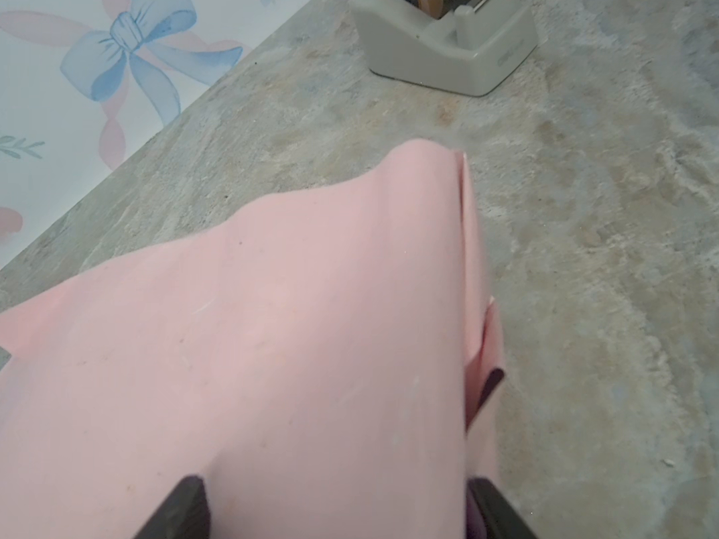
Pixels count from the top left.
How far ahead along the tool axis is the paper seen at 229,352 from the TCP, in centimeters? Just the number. 2.9
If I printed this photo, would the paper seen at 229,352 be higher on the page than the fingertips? yes
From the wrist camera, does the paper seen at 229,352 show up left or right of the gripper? left
